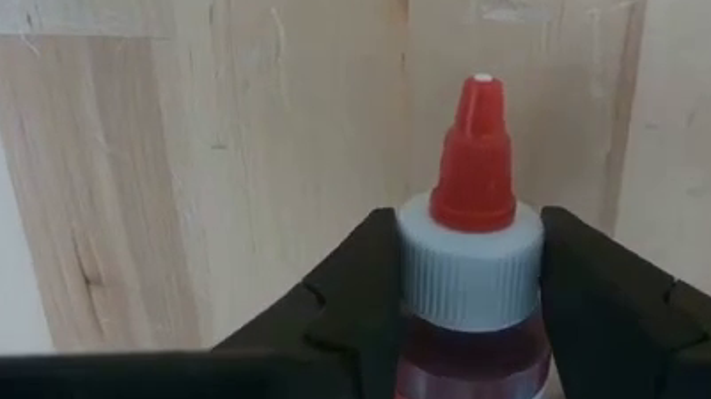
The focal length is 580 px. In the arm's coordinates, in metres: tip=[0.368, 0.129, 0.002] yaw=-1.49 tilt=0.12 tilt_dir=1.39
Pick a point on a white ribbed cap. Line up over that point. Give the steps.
White ribbed cap: at (472, 272)
Where the gripper would land: (469, 229)
Error right in the picture ≈ 0.001 m
Error up in the picture ≈ 0.002 m
Picture right, in the arm's axes = (cos(yaw), sin(yaw)) = (cos(-1.49), sin(-1.49)) = (0.081, -0.997)
Picture up, in the arm's axes = (-sin(yaw), cos(yaw)) = (0.997, 0.081)
Move = error right × picture right + error up × picture up = 0.001 × (0.081, -0.997) + 0.002 × (0.997, 0.081) = (0.002, -0.001) m
Goal = tip + move = (0.368, 0.129) + (0.002, -0.001) = (0.370, 0.128) m
Distance to move = √(0.002² + (-0.001)²) = 0.002 m
Already lined up (within 0.02 m)? 0.002 < 0.02, so yes
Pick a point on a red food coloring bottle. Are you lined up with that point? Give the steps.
Red food coloring bottle: at (472, 373)
Where the gripper would land: (469, 229)
Error right in the picture ≈ 0.002 m
Error up in the picture ≈ -0.015 m
Picture right, in the arm's axes = (cos(yaw), sin(yaw)) = (cos(-1.49), sin(-1.49)) = (0.081, -0.997)
Picture up, in the arm's axes = (-sin(yaw), cos(yaw)) = (0.997, 0.081)
Move = error right × picture right + error up × picture up = 0.002 × (0.081, -0.997) + (-0.015) × (0.997, 0.081) = (-0.015, -0.003) m
Goal = tip + move = (0.368, 0.129) + (-0.015, -0.003) = (0.353, 0.126) m
Distance to move = √((-0.015)² + (-0.003)²) = 0.015 m
Lined up (within 0.02 m)? 0.015 < 0.02, so yes
